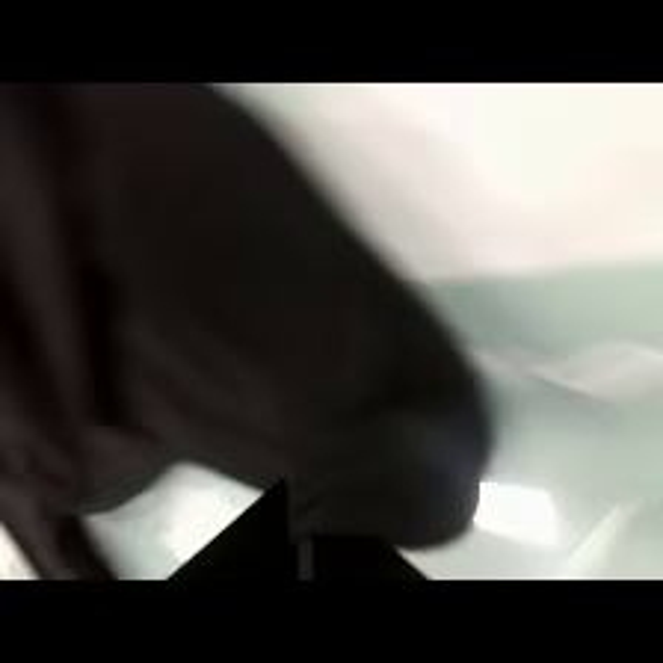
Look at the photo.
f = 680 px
Q: In the actual world, point (590, 256) is how far from point (389, 187)? Reply in plain English.
A: Estimated: 46 millimetres.
Q: Range to point (398, 427)? Reply in plain English.
A: It's roughly 178 millimetres from the lens.
Q: From where this photo was taken, how far away is point (193, 338)? Reply in plain English.
A: It's 215 millimetres away.
Q: How far does point (389, 187) lie from the point of view of this shot? Reply in plain English.
A: Close to 148 millimetres.
Q: What's the extra depth of point (315, 368) beyond point (581, 315)? Reply in plain English.
A: The gap is 60 millimetres.
Q: Depth of point (590, 256) from the viewer? Reply in plain English.
A: Estimated at 123 millimetres.
Q: Guess how far point (614, 244) is from the lens. Reply in plain English.
A: About 119 millimetres.
